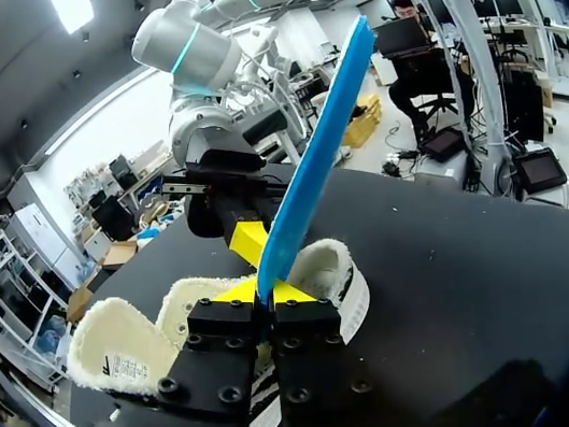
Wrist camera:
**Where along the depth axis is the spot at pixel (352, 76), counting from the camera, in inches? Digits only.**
2.9

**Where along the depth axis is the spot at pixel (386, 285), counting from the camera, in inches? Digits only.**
6.9

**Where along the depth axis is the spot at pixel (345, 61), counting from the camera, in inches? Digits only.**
2.8

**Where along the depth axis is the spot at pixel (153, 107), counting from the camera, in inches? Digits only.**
143.6

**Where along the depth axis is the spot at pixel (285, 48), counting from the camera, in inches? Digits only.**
184.3

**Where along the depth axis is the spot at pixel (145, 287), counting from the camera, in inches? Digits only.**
14.5

